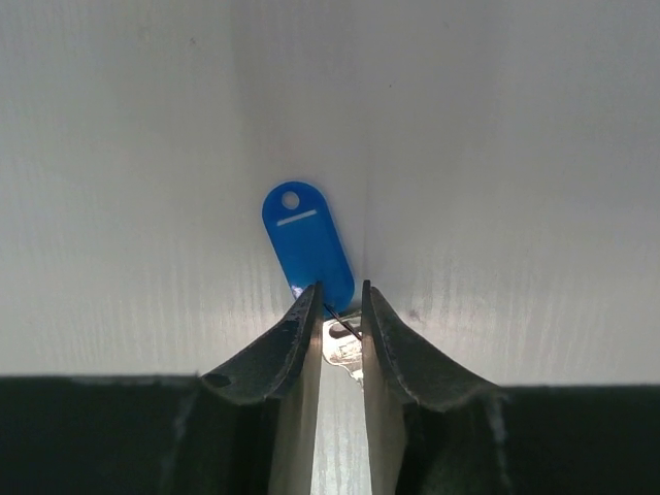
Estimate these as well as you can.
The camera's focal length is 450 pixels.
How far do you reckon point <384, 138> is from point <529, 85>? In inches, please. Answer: Estimated: 1.9 inches.
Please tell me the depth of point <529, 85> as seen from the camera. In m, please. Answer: Its depth is about 0.136 metres.
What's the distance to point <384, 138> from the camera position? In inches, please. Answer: I'd estimate 5.6 inches.
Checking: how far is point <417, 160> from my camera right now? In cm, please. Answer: The depth is 14.4 centimetres.
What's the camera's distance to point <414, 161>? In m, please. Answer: The camera is 0.144 metres from point <414, 161>.
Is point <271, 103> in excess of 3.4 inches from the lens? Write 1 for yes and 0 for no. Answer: 1
